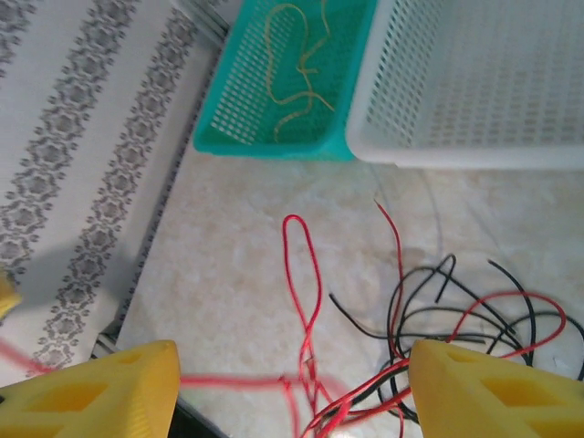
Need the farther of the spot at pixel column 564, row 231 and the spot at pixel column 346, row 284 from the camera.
The spot at pixel column 346, row 284, by depth.

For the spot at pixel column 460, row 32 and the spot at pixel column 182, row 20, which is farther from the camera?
The spot at pixel column 182, row 20 is the more distant one.

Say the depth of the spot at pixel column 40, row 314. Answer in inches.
Estimated at 25.5 inches.

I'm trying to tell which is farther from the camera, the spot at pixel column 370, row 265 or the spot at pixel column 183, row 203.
That's the spot at pixel column 183, row 203.

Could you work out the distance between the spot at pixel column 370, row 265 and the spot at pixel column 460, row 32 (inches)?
~12.0 inches

